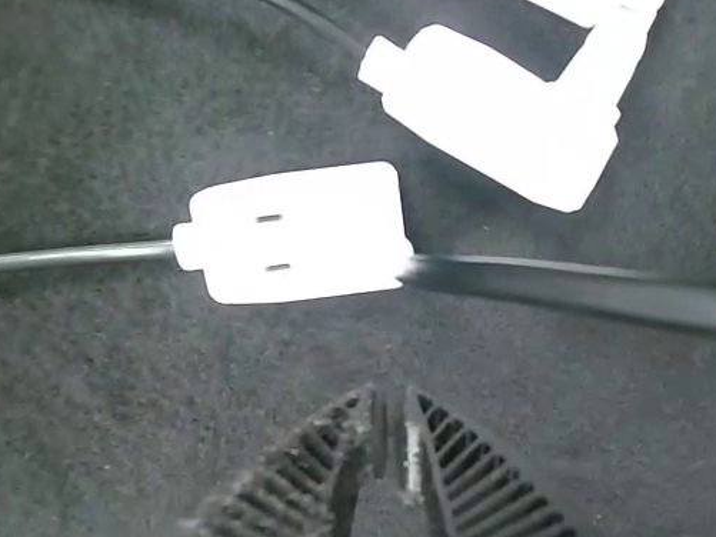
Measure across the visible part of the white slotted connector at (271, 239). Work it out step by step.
Physical span ≈ 5.7 cm
Edges: (174, 251), (403, 223)
Span in the image = √((403 − 174)² + (251 − 223)²) = 231 px
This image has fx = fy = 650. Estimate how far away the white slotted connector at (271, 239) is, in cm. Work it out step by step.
Depth = focal length × physical span / span in the image = 650 × 5.7 / 231 = 16.0 cm
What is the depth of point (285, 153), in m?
0.163
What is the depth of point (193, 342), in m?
0.179
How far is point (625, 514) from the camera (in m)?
0.199
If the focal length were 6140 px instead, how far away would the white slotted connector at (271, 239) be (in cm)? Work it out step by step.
Depth = focal length × physical span / span in the image = 6140 × 5.7 / 231 = 151.5 cm
